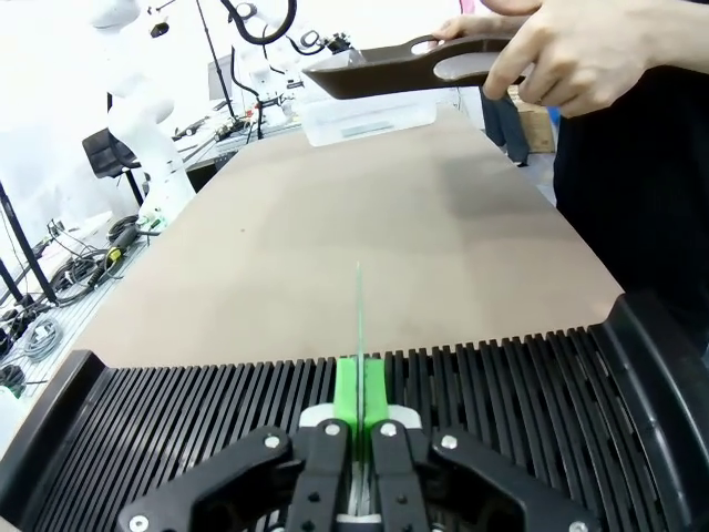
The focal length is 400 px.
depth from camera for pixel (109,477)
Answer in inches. Approx. 8.4 inches.
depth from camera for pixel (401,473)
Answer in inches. Approx. 3.5 inches.
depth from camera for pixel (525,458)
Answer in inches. Approx. 7.2 inches.
